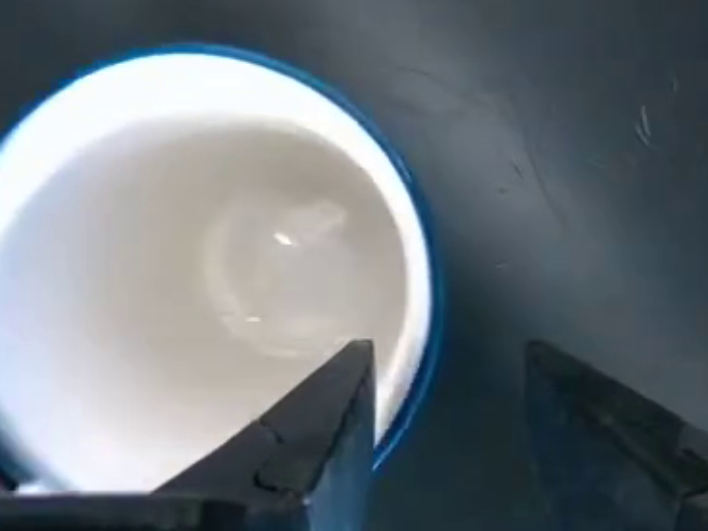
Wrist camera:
How far do I shift left or right to line up with the white mug? No need to be exact.
7 cm to the left
Still short of the white mug after the jaws advance 4 cm straight ahead? Return a boolean.
true
